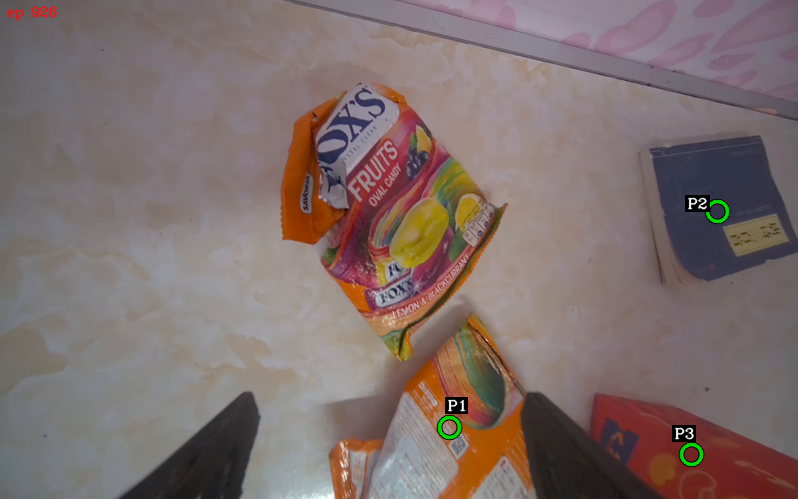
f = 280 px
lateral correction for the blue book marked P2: right
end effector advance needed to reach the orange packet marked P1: 5.3 centimeters
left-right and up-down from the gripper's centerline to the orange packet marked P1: 4.1 centimeters to the right, 9.3 centimeters down
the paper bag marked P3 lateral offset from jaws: 20.8 centimeters to the right
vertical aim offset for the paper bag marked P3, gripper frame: 11.5 centimeters down
